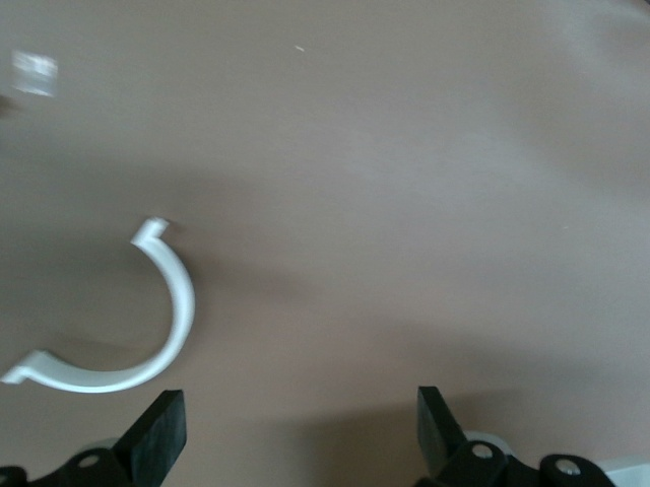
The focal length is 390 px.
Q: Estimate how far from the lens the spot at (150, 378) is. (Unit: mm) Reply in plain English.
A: 383 mm from the camera.
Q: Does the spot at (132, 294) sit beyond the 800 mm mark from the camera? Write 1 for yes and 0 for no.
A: 0
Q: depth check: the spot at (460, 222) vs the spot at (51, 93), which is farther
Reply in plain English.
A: The spot at (460, 222) is the farther one.
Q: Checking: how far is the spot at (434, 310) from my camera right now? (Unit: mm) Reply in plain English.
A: Looks like 414 mm.
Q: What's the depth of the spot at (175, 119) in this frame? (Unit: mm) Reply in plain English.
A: 338 mm.
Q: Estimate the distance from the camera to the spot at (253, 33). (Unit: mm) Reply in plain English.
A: Somewhere near 333 mm.
